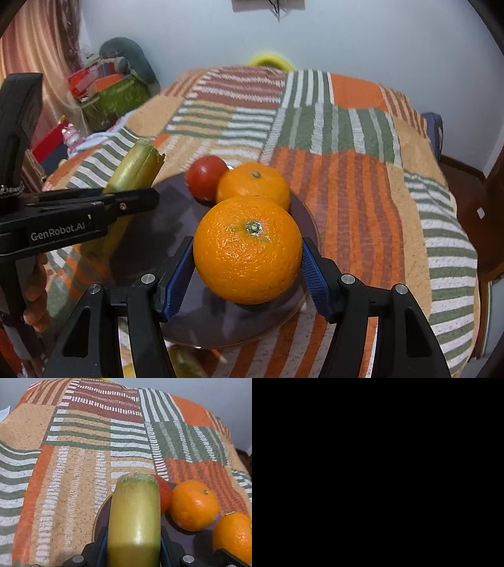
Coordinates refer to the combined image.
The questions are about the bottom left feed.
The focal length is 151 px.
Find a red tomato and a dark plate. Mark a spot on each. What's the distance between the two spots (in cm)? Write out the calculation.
Red tomato: at (164, 493), depth ≈ 16.8 cm
Dark plate: at (100, 516), depth ≈ 15.0 cm
Difference across the image ≈ 7.2 cm
Depth difference = 16.8 − 15.0 = 1.8 cm
Straight-line distance = √(difference across the image² + depth difference²) = √(7.2² + 1.8²) = 7.4 cm
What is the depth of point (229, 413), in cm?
118.0
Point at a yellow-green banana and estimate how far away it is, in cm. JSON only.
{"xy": [133, 555], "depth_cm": 8.3}
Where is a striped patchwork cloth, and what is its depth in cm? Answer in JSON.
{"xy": [35, 481], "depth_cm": 16.8}
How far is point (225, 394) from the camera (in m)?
1.00
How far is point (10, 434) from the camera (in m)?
0.18
